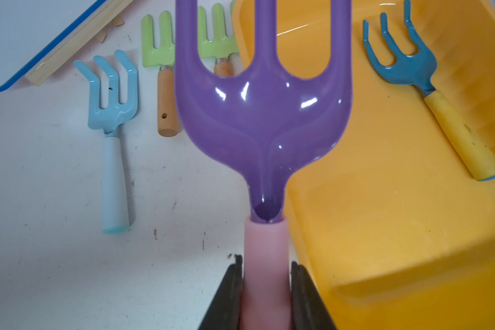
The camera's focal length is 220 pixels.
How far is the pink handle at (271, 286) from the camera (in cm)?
8.0
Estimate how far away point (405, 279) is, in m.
0.222
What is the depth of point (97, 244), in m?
0.249
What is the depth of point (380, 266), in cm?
22.7
